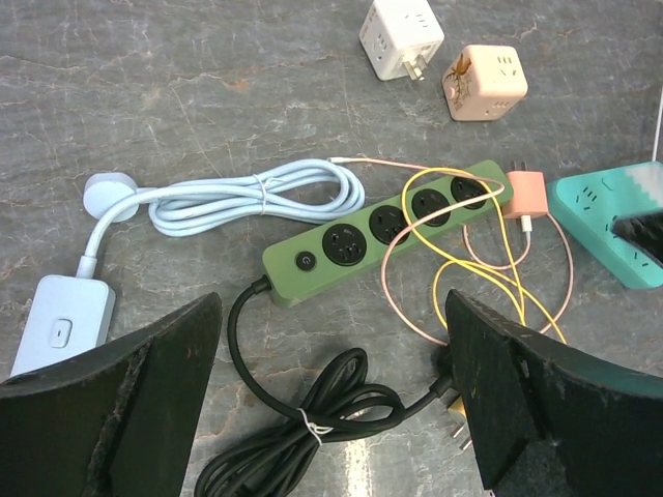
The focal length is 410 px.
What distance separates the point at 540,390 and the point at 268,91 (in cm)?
36.7

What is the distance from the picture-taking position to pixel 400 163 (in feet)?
1.315

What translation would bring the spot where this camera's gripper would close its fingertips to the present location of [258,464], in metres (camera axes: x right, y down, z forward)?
(-0.052, 0.128, 0.126)

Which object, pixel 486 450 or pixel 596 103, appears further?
pixel 596 103

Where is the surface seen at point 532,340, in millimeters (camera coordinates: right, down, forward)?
(46, 21, 95)

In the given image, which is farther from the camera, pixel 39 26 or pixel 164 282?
pixel 39 26

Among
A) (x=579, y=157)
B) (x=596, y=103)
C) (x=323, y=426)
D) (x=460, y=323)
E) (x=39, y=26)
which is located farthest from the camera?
(x=596, y=103)

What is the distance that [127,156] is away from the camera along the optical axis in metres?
0.332

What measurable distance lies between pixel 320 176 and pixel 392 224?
0.242ft

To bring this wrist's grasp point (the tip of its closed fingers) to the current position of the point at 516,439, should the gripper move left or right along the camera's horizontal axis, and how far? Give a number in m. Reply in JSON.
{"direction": "right", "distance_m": 0.042}

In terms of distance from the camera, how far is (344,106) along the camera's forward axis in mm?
401

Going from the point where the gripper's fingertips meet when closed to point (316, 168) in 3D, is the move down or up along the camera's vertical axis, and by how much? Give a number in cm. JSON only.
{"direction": "up", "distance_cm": 8.6}

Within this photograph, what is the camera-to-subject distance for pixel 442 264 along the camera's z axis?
0.383m

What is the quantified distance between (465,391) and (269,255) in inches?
8.34

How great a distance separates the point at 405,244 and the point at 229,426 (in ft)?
0.648

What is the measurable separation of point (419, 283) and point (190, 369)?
28.0 centimetres

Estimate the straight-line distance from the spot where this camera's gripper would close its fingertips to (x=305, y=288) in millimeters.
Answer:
163

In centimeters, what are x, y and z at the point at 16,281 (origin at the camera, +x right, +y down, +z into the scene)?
(-23.1, 2.2, 28.8)

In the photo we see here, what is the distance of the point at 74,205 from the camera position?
12.26 inches

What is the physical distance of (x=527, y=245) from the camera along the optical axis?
1.351 ft

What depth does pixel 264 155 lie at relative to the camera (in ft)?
1.196

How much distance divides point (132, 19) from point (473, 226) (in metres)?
0.375

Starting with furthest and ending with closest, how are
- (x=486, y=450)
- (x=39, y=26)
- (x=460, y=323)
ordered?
(x=39, y=26) → (x=460, y=323) → (x=486, y=450)

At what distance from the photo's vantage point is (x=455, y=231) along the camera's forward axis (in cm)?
39.7

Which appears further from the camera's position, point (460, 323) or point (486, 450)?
point (460, 323)

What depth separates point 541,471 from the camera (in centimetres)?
8.0

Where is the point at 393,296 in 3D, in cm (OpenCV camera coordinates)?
(4.9, 4.1, 36.2)
